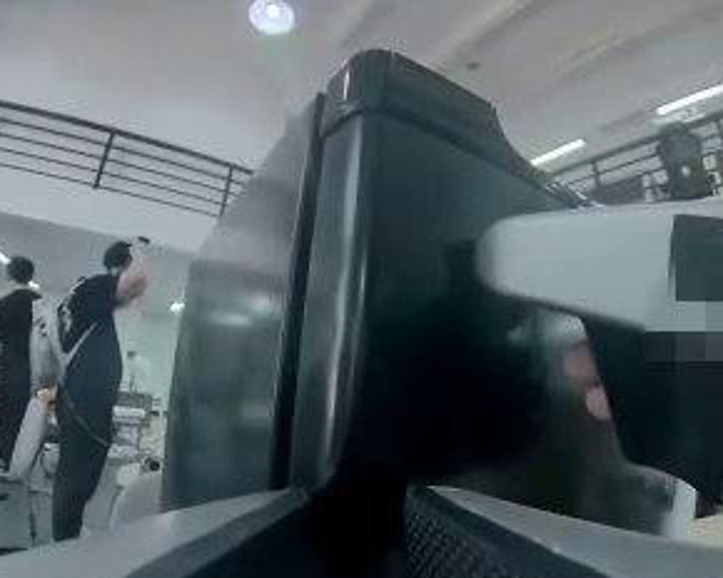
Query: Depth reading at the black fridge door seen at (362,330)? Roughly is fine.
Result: Depth: 0.1 metres.
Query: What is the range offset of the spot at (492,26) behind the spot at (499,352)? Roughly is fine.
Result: The spot at (492,26) is 4.3 metres farther back.
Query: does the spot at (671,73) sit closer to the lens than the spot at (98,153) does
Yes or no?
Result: No
